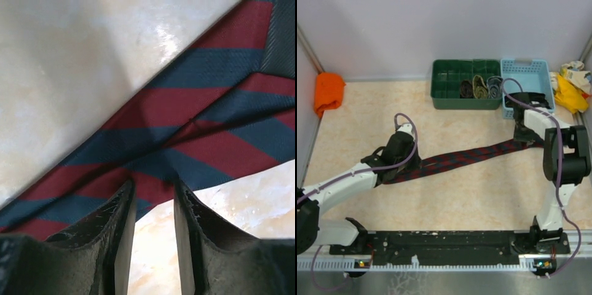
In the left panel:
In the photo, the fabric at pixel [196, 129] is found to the right of the gripper.
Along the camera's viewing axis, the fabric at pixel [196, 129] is 0.148 m out.
